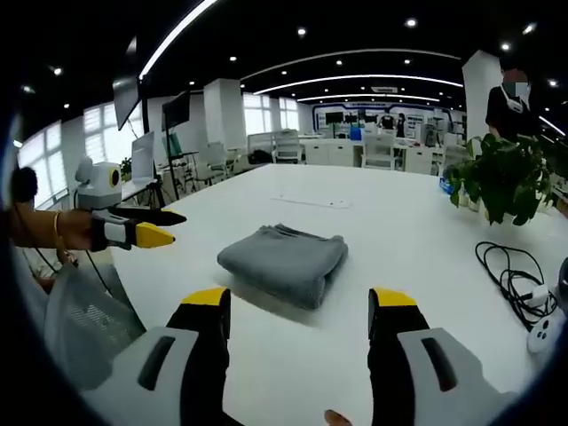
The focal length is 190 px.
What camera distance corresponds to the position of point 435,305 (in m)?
0.207

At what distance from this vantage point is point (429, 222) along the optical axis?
0.437 metres

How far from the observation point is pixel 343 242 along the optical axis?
342 mm

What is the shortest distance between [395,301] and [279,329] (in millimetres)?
208

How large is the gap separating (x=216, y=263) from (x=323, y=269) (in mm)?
237

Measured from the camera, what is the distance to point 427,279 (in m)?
0.264

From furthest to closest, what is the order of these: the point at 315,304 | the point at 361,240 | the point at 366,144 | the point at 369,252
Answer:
the point at 366,144, the point at 361,240, the point at 369,252, the point at 315,304

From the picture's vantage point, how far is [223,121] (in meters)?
3.915

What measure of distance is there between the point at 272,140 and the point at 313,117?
3834 mm

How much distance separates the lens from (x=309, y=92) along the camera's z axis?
5.756 metres

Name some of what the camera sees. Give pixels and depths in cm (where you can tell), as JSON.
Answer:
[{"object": "towel", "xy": [286, 261], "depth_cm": 29.1}, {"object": "mesh chair", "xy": [84, 324]}, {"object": "flat white strip", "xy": [311, 201], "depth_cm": 64.6}]

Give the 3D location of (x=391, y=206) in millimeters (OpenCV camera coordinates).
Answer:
(320, -4, 555)

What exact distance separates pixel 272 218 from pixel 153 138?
28.48 inches

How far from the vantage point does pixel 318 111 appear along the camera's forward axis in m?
6.055

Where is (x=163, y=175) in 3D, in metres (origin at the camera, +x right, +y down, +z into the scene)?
(-1.585, -0.394, 1.873)

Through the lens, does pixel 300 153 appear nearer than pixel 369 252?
No

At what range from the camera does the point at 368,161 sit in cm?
259.9

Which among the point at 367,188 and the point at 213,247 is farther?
the point at 367,188
